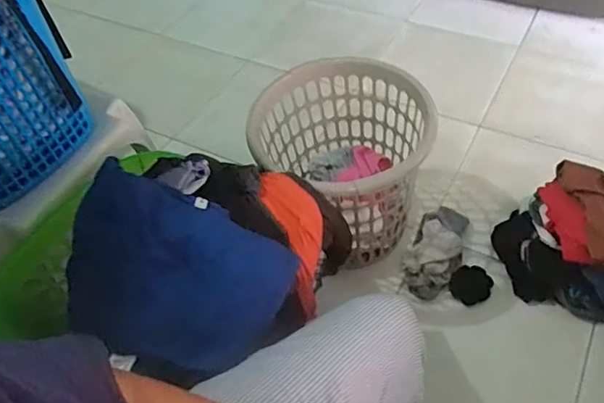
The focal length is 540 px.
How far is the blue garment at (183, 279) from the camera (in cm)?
67.0
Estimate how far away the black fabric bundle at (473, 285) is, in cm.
117.8
